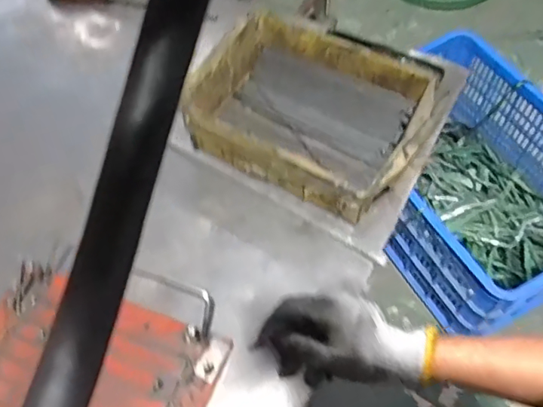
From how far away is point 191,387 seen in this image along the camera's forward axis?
0.48 meters

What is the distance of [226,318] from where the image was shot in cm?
52.3

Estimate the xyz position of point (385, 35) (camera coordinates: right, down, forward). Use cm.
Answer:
(36.6, -54.9, 170.9)

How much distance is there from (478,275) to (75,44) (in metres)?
0.77

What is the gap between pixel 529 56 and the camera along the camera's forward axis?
5.290 feet

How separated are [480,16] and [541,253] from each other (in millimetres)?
870

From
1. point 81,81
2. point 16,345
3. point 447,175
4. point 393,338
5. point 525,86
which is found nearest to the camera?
point 393,338

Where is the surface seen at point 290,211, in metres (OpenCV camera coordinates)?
(0.020, 0.009, 0.574)

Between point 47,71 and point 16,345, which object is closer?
point 16,345

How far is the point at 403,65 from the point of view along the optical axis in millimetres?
573

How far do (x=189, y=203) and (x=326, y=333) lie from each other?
22.9cm

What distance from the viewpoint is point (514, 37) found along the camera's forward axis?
5.413 feet

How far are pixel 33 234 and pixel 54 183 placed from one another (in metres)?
0.07

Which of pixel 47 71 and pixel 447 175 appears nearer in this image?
pixel 47 71

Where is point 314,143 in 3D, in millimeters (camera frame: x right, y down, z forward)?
(50, -71, 620)

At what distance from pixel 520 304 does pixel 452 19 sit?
1011mm

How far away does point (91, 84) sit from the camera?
699mm

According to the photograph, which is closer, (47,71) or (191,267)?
(191,267)

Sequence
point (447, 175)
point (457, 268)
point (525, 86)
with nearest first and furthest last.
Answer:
point (457, 268) → point (525, 86) → point (447, 175)

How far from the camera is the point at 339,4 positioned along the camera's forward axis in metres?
1.72

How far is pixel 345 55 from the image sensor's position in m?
0.60

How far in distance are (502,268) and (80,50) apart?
0.98 meters

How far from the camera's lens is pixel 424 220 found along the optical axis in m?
1.03
